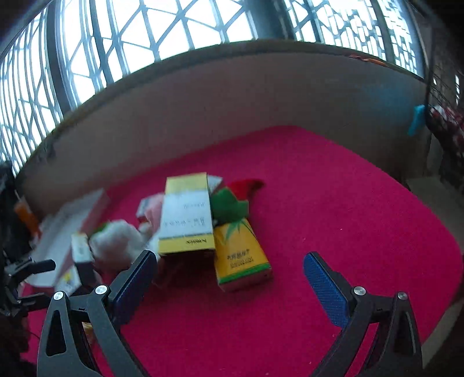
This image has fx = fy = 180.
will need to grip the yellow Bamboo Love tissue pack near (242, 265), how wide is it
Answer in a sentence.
Measured across, the yellow Bamboo Love tissue pack near (242, 265) comes to 0.046 meters.
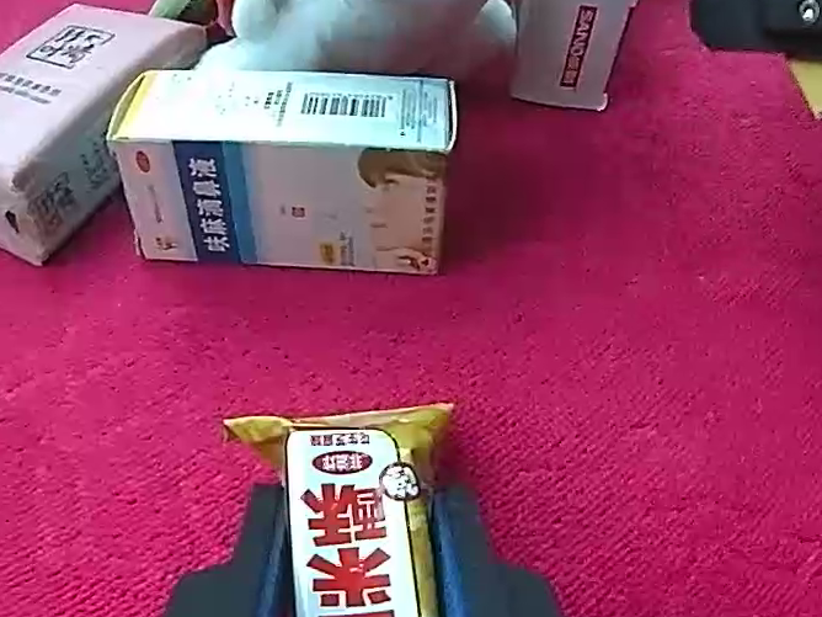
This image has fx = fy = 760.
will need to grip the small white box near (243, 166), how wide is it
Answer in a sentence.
Measured across, the small white box near (243, 166) comes to 0.041 meters.
